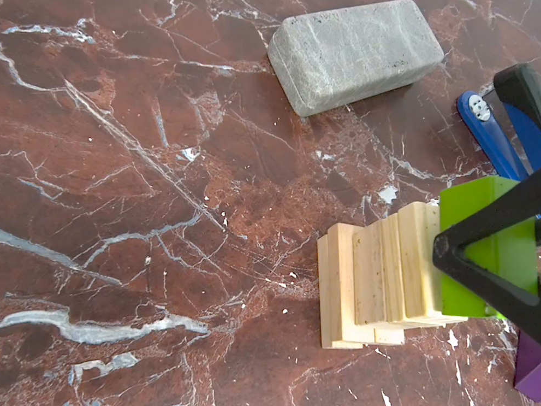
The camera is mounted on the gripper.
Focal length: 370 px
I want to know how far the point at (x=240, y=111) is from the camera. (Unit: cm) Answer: 29.8 centimeters
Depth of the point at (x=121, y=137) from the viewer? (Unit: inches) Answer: 9.9 inches
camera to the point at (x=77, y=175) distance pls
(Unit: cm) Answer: 22.9 centimeters
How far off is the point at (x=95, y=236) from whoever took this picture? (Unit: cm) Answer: 22.0 centimeters
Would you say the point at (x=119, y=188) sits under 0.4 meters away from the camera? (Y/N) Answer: Y
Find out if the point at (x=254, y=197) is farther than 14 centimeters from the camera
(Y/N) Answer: Y
